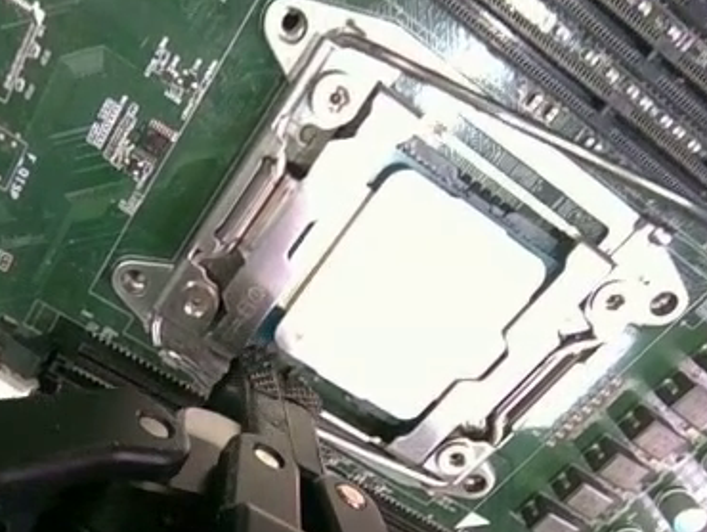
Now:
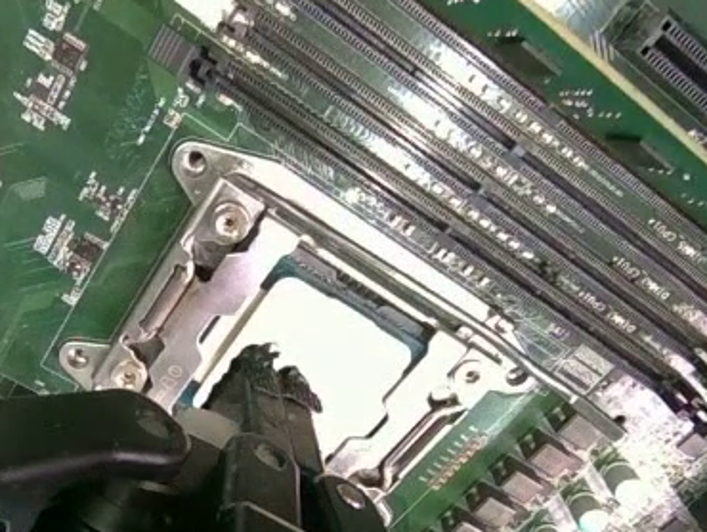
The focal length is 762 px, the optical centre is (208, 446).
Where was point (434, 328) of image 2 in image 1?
[574, 240]
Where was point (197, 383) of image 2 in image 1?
[282, 310]
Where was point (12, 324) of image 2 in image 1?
[56, 239]
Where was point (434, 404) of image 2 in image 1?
[562, 339]
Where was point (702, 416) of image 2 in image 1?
out of view
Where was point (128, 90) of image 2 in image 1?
out of view
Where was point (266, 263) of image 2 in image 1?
[376, 154]
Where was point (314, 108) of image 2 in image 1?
out of view
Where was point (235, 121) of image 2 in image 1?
out of view
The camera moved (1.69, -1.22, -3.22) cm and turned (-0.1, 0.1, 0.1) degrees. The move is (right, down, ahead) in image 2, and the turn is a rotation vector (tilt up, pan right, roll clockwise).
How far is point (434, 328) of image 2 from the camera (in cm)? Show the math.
Same point in image 1: (574, 240)
Lens distortion: small
With the camera's turn undone = (574, 240) rotated by (0.1, -0.1, -0.1) degrees = (572, 238)
Disparity in x = 572 - 434 = 138 px
Pixels from centre = 572 - 208 = 364 px
Depth = (focal length * move right - pixels from centre * move ahead) / disparity = (762 * 1.69 - 364 * (-3.22)) / 138 = (1287.78 - (-1172.08)) / 138 = 2459.86 / 138 = 17.8 cm
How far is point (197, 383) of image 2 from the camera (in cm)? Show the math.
Same point in image 1: (282, 310)
Lens distortion: small
With the camera's turn undone = (282, 310) rotated by (0.1, -0.1, -0.1) degrees = (280, 309)
Disparity in x = 280 - 197 = 83 px
Pixels from centre = 280 - 208 = 72 px
Depth = (focal length * move right - pixels from centre * move ahead) / disparity = (762 * 1.69 - 72 * (-3.22)) / 83 = (1287.78 - (-231.84)) / 83 = 1519.62 / 83 = 18.3 cm
